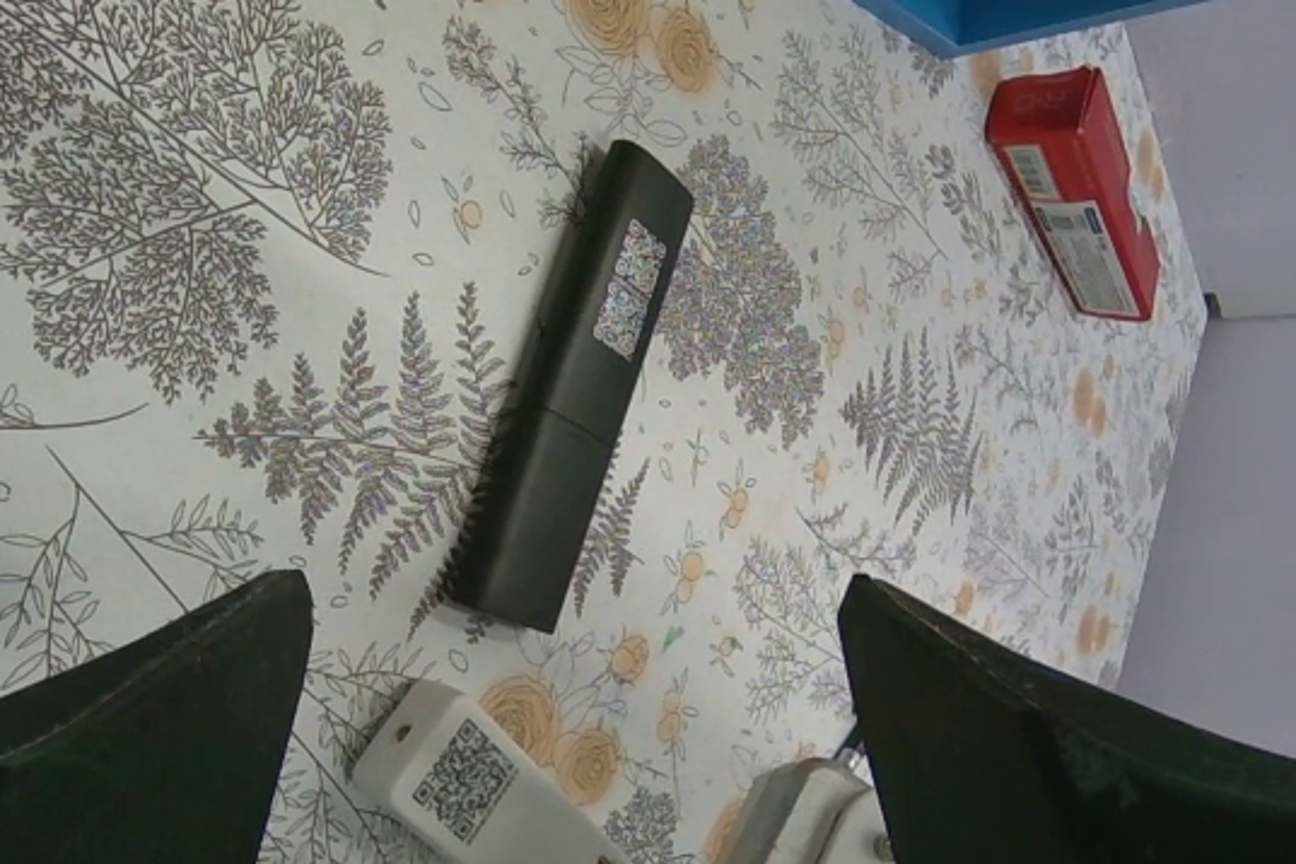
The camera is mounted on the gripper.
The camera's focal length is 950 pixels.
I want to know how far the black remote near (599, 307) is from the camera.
0.287 m

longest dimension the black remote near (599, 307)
0.149 m

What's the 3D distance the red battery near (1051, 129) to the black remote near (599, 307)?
0.328 m

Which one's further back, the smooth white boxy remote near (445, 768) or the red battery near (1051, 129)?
the red battery

